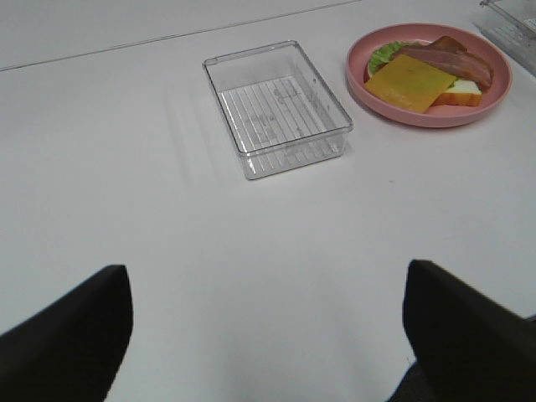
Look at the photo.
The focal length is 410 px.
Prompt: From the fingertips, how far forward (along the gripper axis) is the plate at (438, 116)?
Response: 38.3 cm

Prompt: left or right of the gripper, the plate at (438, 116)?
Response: Right

